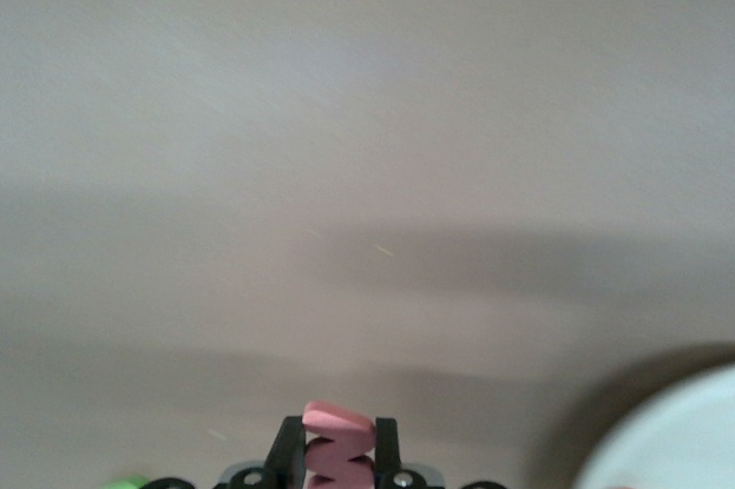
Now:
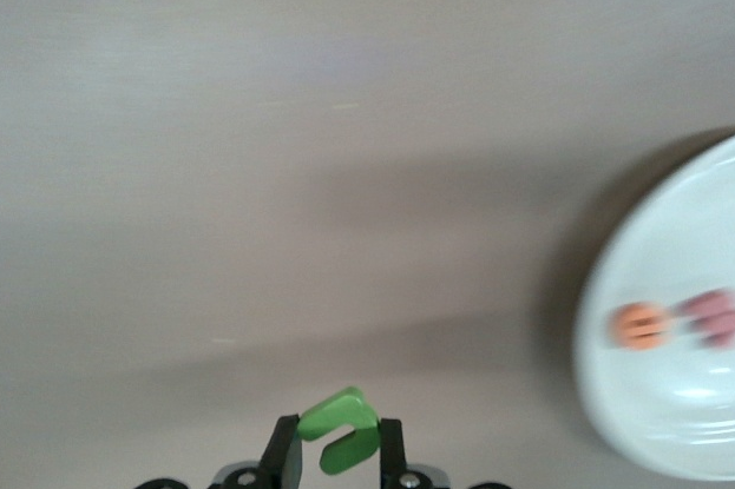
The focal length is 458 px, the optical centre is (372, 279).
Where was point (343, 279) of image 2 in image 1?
[348, 398]
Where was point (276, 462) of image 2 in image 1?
on the gripper
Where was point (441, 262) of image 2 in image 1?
[446, 404]
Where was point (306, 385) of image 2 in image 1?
out of view
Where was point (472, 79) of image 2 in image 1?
[514, 246]
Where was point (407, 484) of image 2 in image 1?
on the gripper
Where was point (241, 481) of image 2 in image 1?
on the gripper
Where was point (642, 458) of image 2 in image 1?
out of view
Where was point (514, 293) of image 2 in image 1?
[511, 450]
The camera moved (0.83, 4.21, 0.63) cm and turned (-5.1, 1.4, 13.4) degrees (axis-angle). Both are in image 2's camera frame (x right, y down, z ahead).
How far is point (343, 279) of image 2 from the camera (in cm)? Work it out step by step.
In image 1: (348, 398)
Lens distortion: small
With the camera's turn undone = (348, 398) rotated by (5.1, -1.4, -13.4) degrees = (360, 359)
Disparity in y = 359 - 279 = 80 px
Pixels from centre = 359 - 279 = 80 px
Depth = (focal length * move down - pixels from centre * move ahead) / disparity = (458 * 4.21 - 80 * 0.63) / 80 = (1928.18 - 50.4) / 80 = 1877.78 / 80 = 23.5 cm
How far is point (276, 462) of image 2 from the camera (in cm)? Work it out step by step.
In image 1: it moves with the camera, so can't triangulate
Depth by eye: about 12.8 cm
